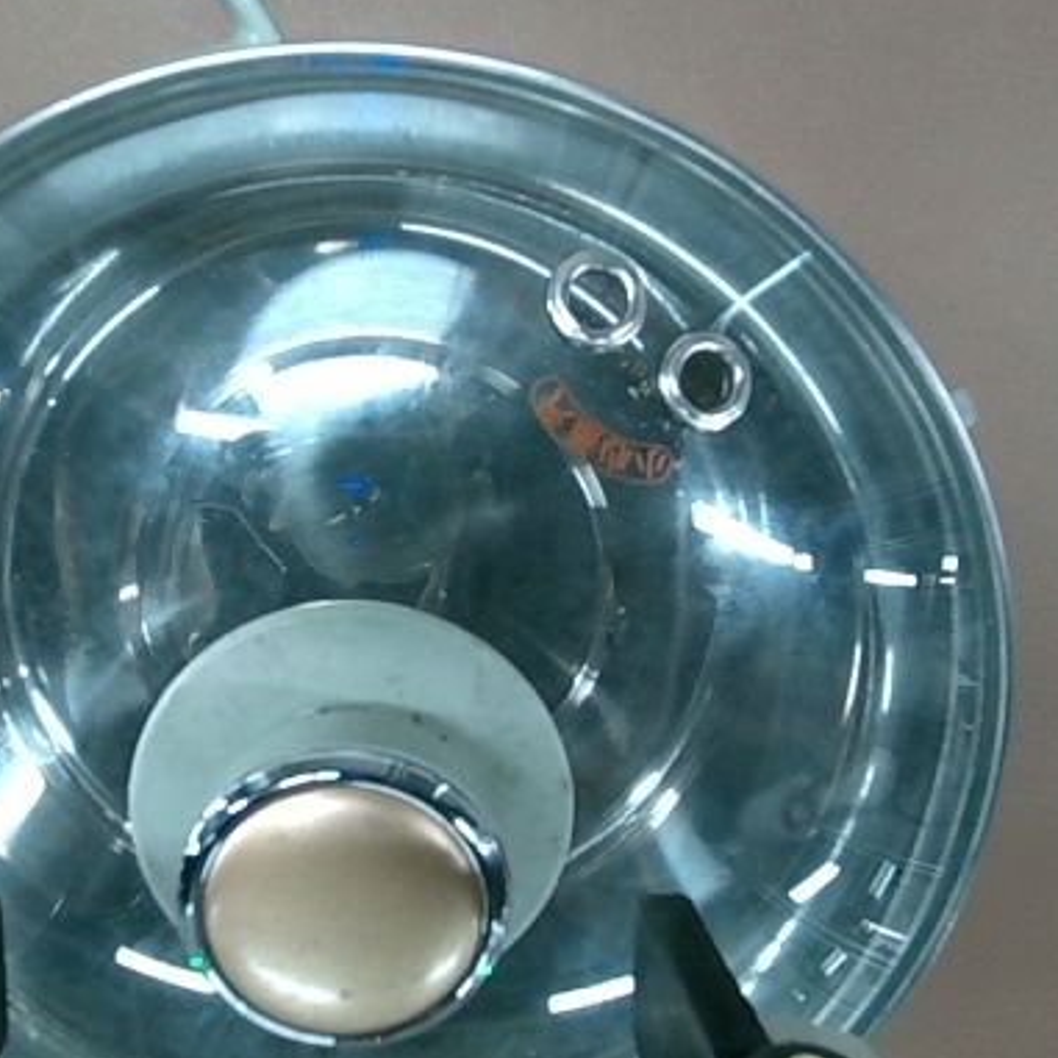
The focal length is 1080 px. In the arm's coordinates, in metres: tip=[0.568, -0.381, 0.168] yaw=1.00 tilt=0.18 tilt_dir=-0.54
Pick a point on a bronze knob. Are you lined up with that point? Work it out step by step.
Bronze knob: at (340, 909)
Where the gripper would land: (321, 918)
Offset right in the picture ≈ 0.004 m
Offset up in the picture ≈ 0.014 m
Picture right, in the arm's axes = (cos(yaw), sin(yaw)) = (cos(1.00), sin(1.00)) = (0.540, 0.841)
Picture up, in the arm's axes = (-sin(yaw), cos(yaw)) = (-0.841, 0.540)
Move = offset right * picture right + offset up * picture up = 0.004 * (0.540, 0.841) + 0.014 * (-0.841, 0.540) = (-0.010, 0.011) m
Goal = tip + move = (0.568, -0.381) + (-0.010, 0.011) = (0.558, -0.370) m
Length of the move = sqrt((-0.010)^2 + 0.011^2) = 0.015 m
Lined up (within 0.02 m)? 0.015 < 0.02, so yes
